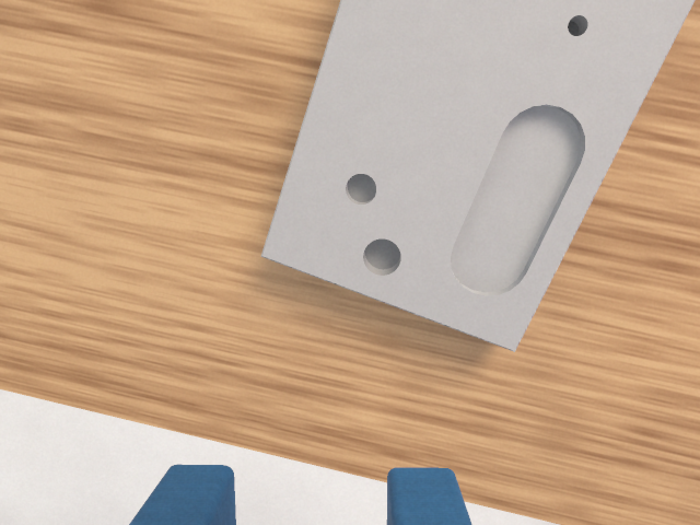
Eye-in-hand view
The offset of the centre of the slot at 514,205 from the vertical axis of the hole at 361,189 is 4.1 cm.
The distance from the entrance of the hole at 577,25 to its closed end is 0.6 cm.
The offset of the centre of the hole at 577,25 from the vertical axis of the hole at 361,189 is 6.5 cm.
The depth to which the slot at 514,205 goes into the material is 0.3 cm.
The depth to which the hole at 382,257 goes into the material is 0.7 cm.
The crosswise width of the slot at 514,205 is 2.1 cm.
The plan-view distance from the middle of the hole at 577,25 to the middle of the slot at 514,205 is 4.5 cm.
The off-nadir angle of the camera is 16°.
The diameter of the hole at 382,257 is 1.1 cm.
